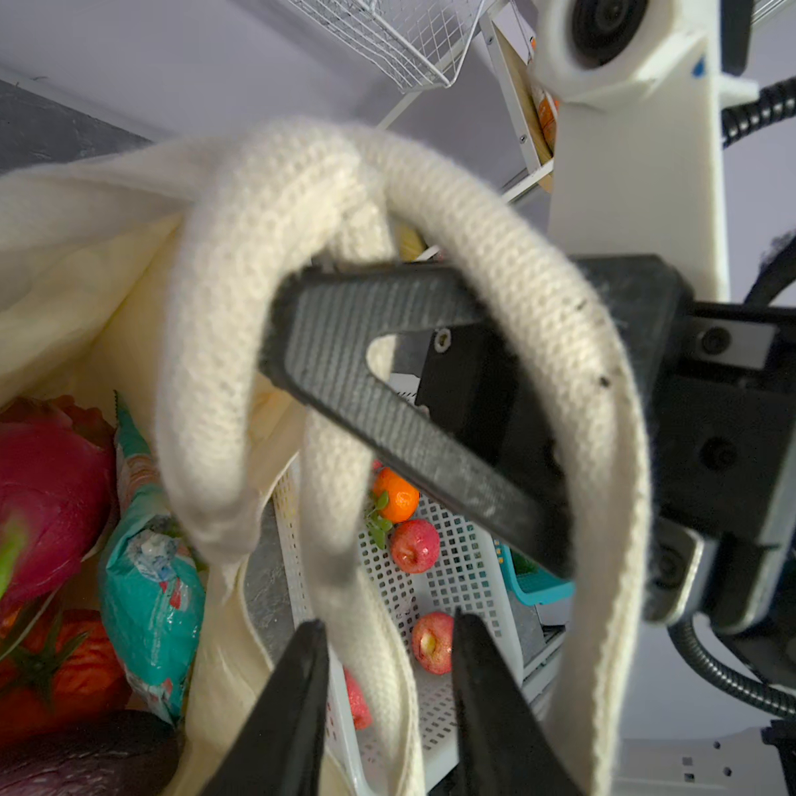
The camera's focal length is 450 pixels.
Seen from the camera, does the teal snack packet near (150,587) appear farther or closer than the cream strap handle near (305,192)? Farther.
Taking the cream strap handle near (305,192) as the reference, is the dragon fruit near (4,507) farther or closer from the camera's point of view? Farther.
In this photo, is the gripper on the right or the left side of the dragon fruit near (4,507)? Right.
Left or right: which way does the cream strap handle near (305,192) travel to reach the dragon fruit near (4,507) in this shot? Left.
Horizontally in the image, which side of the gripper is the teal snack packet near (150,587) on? Left.
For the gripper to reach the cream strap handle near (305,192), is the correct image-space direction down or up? Up.
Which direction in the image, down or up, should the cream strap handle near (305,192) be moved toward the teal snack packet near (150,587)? Down.
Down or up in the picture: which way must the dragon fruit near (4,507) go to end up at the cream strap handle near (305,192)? Up.
